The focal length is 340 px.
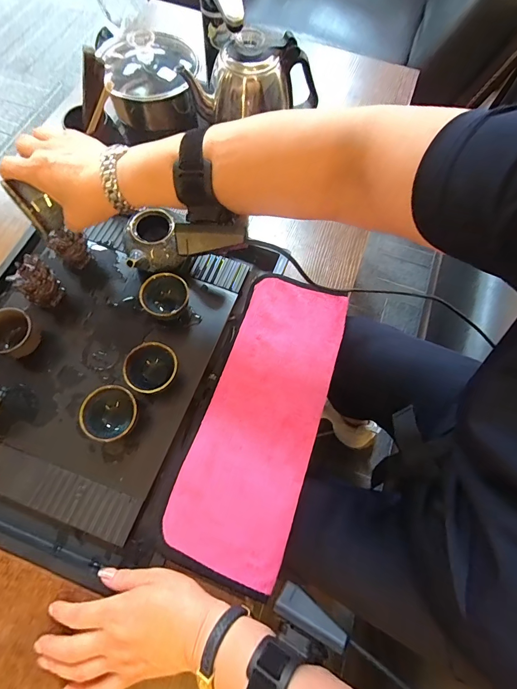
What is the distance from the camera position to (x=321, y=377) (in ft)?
1.464

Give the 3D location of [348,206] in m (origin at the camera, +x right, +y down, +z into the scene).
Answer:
(0.074, -0.112, 0.275)

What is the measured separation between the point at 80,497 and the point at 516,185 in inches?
19.07

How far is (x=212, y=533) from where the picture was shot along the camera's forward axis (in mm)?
367

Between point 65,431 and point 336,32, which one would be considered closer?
point 65,431

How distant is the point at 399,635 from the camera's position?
0.405 metres

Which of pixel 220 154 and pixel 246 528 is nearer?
pixel 220 154

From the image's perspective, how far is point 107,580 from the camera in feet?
1.146

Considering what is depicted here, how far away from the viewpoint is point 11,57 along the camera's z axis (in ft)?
4.756

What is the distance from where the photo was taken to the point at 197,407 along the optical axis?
453 millimetres

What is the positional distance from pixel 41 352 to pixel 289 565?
0.451 m

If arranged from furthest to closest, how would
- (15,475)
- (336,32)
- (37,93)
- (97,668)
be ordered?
(37,93), (336,32), (15,475), (97,668)

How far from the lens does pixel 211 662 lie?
29.1 centimetres

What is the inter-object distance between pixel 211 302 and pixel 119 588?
351 mm

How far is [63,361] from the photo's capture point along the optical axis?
1.470ft

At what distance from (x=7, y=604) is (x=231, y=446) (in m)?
0.277

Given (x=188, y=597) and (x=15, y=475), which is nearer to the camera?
(x=188, y=597)

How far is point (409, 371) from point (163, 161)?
45.2 cm

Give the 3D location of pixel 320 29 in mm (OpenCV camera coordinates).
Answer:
(189, -954, 1016)

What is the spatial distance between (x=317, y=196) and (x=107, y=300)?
0.344 m

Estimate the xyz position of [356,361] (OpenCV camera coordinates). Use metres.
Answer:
(0.164, 0.028, 0.562)

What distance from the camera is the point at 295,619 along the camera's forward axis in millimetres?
306

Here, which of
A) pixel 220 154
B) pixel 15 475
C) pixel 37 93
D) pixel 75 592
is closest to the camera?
pixel 220 154
